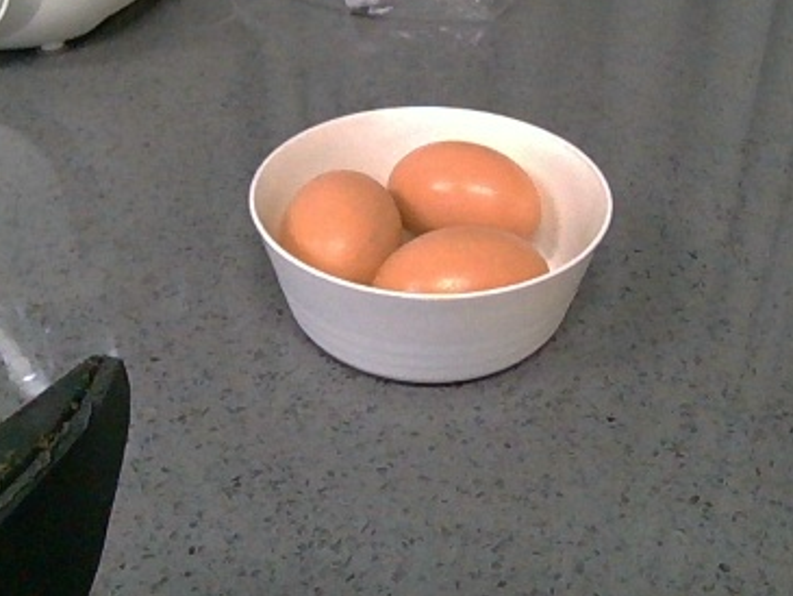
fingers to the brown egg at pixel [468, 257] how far 158 mm.
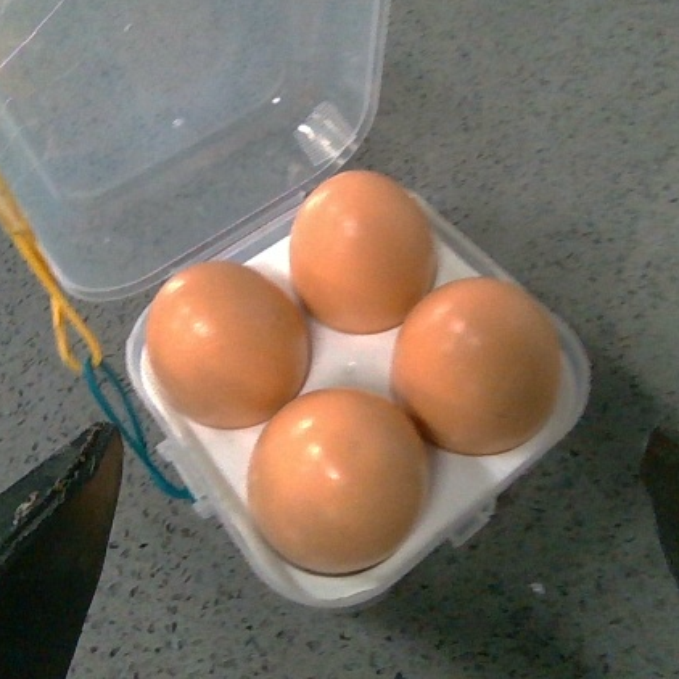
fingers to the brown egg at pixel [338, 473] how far 34 mm.
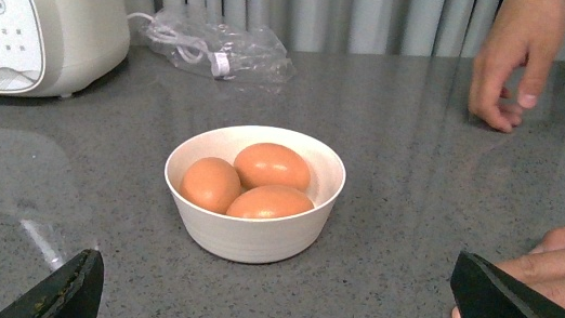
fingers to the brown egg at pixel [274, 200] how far 158 mm.
